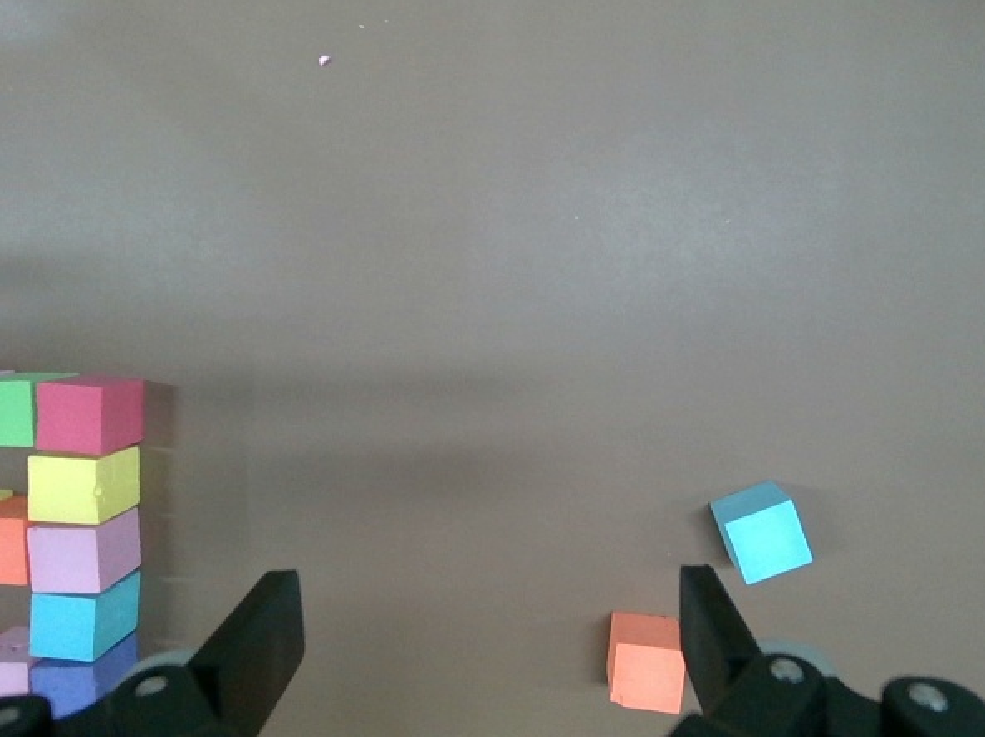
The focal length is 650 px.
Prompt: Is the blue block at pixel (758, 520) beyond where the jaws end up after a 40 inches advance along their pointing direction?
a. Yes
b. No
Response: b

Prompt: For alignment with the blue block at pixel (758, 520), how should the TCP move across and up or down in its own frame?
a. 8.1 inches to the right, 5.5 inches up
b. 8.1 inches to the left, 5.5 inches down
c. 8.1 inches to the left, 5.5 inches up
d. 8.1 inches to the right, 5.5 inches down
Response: d

